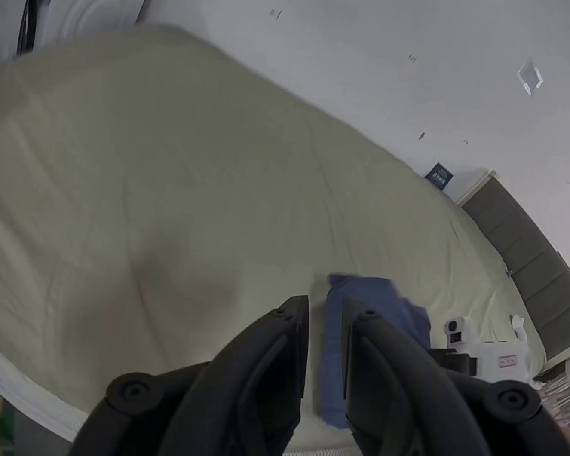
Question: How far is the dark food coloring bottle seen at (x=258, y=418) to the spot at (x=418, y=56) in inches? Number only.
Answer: No dark food coloring bottle in view

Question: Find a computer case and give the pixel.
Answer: Not in this picture

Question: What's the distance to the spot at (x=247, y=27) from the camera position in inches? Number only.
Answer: 32.8

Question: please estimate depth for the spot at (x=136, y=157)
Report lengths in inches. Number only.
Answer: 12.2

